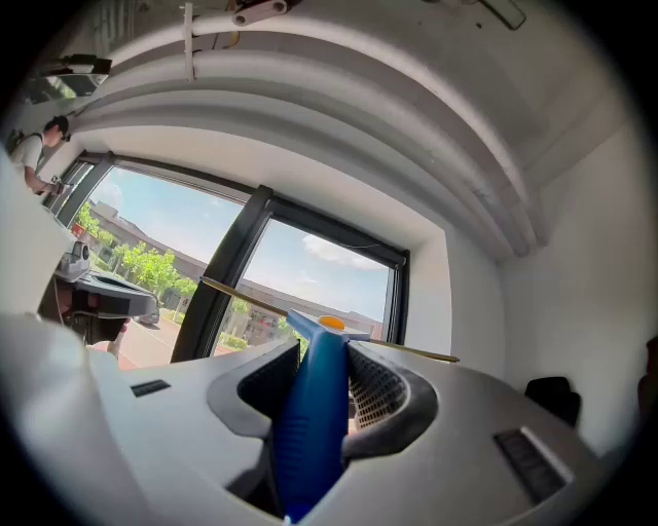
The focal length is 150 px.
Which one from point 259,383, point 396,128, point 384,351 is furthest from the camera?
point 396,128

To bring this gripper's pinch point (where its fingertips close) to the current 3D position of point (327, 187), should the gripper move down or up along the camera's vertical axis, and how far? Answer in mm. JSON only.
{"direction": "up", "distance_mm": 403}

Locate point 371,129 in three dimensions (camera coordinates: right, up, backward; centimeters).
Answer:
(19.9, 60.3, -54.3)

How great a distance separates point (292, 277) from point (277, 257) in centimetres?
12.4

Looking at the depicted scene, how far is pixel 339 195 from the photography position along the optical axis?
2.223 feet

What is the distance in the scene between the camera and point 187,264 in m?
0.589

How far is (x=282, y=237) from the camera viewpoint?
75.1cm

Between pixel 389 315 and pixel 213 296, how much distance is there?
832 millimetres

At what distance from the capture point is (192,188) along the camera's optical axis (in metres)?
0.681

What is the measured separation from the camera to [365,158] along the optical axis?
0.664 metres

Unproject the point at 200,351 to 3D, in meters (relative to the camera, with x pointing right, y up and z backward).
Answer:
(-0.479, -0.330, -0.443)

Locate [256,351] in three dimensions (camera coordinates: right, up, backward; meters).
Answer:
(-0.037, -0.045, -0.071)

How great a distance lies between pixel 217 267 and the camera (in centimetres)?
54.2

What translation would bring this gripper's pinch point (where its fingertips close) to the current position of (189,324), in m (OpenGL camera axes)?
(-0.509, -0.169, -0.339)

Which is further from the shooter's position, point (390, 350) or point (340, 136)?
point (340, 136)

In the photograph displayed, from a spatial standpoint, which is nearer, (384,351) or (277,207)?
(384,351)

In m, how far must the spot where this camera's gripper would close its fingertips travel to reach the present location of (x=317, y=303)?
0.626

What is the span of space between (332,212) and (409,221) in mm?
395

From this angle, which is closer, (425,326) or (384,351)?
(384,351)

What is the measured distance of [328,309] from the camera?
727 millimetres

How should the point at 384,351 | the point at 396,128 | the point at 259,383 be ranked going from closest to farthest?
the point at 259,383 < the point at 384,351 < the point at 396,128

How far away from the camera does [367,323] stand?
2.529ft

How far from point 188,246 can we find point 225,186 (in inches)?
14.48

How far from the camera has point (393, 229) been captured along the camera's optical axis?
78.0 centimetres

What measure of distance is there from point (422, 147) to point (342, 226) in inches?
21.64

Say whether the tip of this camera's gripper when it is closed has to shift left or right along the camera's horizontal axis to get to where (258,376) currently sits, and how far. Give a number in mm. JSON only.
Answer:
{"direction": "left", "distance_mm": 23}

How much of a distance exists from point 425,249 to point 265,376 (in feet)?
2.998
